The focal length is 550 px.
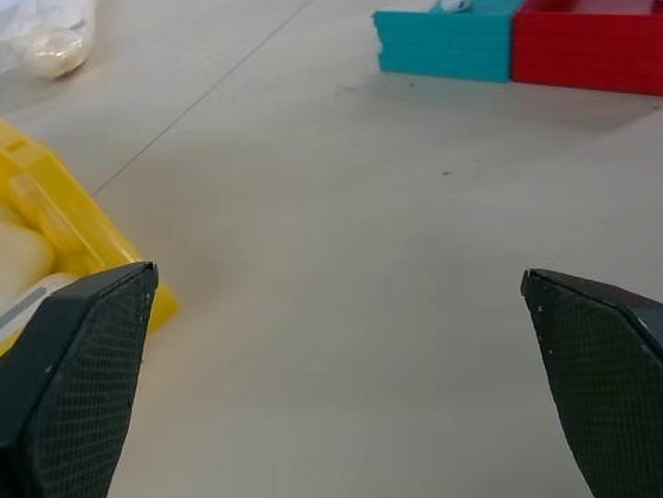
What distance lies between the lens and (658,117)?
0.780ft

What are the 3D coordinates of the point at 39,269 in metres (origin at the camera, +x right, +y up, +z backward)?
(-0.122, -0.008, -0.222)

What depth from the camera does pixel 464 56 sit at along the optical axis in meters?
0.284

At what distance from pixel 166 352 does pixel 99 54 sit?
35.7 centimetres

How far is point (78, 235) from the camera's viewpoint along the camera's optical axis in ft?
0.605

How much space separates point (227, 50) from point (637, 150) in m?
0.297

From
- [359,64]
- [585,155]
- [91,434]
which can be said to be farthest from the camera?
[359,64]

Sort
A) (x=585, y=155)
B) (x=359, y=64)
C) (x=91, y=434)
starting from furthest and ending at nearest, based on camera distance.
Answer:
1. (x=359, y=64)
2. (x=585, y=155)
3. (x=91, y=434)

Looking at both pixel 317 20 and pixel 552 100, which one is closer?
pixel 552 100

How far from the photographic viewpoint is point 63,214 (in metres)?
0.185

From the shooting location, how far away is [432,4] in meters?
0.377

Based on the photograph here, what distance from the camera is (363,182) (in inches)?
9.97

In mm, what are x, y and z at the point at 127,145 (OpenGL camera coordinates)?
(-130, 66, -340)

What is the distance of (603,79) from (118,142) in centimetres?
27.5

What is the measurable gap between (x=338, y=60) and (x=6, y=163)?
0.219 metres

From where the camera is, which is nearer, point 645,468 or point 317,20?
point 645,468

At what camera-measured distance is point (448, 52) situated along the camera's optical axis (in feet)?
0.947

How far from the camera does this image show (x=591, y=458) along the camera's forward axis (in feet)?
0.261

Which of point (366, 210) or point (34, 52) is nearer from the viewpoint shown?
point (366, 210)

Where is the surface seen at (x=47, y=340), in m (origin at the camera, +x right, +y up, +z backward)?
(-0.035, -0.011, -0.065)

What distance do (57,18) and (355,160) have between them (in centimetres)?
33.2

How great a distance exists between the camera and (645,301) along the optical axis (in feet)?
0.256

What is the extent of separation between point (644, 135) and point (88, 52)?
15.17 inches
